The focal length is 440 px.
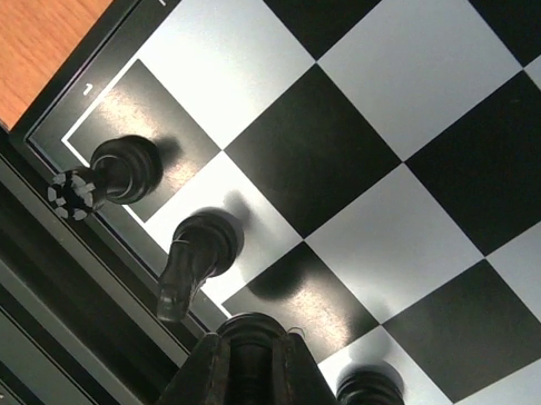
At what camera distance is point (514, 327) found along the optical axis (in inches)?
4.49

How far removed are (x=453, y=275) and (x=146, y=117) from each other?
0.089 metres

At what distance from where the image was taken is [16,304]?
6.38 inches

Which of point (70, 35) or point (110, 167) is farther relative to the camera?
point (70, 35)

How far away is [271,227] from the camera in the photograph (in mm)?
116

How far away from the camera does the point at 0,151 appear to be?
0.165m

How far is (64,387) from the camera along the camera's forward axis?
0.169 meters

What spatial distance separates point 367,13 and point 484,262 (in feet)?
0.217

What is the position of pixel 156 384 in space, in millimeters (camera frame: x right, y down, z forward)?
(-46, 73, 171)

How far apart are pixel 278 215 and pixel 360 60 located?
0.043 metres

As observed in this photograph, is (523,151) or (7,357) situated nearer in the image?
(523,151)

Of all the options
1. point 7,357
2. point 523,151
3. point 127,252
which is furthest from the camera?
point 7,357

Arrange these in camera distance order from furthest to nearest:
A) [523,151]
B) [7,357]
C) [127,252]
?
[7,357] → [127,252] → [523,151]

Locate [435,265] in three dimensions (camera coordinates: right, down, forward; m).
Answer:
(0.042, 0.016, 0.112)

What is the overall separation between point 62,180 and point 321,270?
0.222ft

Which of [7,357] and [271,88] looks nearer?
[271,88]

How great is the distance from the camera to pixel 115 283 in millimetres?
173

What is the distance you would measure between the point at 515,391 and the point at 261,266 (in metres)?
0.076

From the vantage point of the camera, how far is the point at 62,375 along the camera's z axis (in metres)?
0.168

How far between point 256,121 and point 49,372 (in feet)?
0.445

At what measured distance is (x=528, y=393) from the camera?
119 millimetres

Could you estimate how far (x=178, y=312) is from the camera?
0.092 m

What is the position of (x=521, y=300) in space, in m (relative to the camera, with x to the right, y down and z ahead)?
(0.063, 0.025, 0.112)
